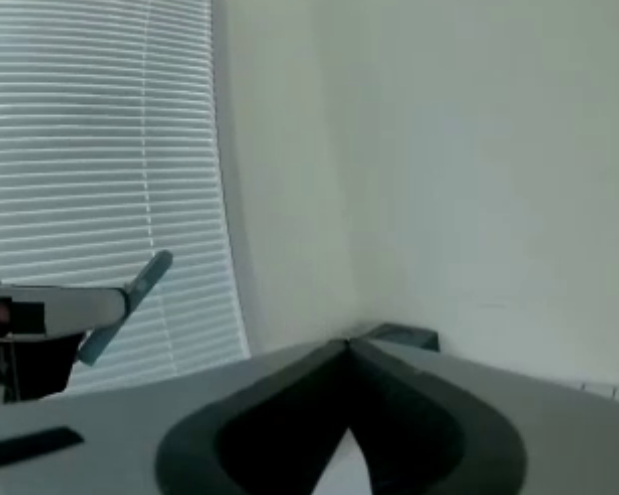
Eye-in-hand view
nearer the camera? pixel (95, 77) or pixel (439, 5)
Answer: Pixel (439, 5), I think.
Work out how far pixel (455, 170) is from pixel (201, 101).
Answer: The distance is about 602 millimeters.
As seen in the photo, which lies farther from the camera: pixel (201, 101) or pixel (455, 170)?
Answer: Pixel (201, 101) is the more distant one.
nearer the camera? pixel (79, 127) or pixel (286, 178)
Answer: It looks like pixel (79, 127) is nearer.
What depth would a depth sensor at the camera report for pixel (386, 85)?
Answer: I'd estimate 621 millimeters.
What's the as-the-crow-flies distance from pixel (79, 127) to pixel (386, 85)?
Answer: I'd say 692 millimeters.
